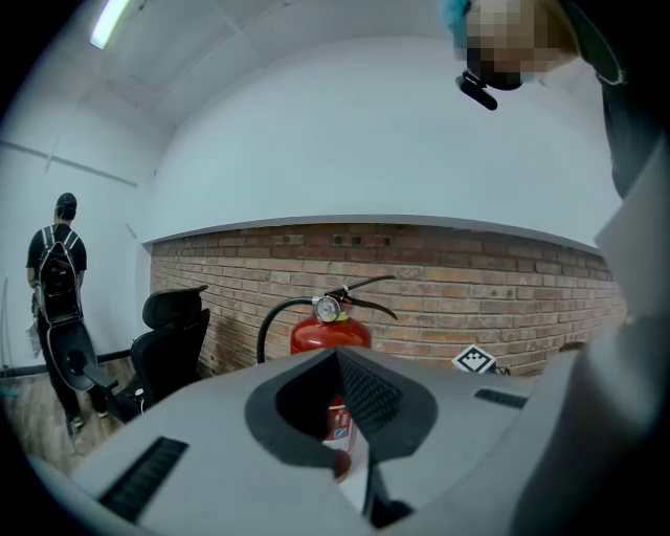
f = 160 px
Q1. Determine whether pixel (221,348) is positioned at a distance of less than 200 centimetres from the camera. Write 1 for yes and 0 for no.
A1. 1

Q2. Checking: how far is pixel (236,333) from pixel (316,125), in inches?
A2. Looks like 43.6 inches.

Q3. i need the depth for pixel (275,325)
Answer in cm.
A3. It's roughly 70.1 centimetres from the lens.

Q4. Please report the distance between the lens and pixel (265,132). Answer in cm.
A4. Estimated at 60.0 centimetres.

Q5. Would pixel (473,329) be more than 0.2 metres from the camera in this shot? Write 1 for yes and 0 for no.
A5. 1

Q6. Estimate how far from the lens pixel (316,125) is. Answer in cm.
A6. It's roughly 52.4 centimetres from the lens.

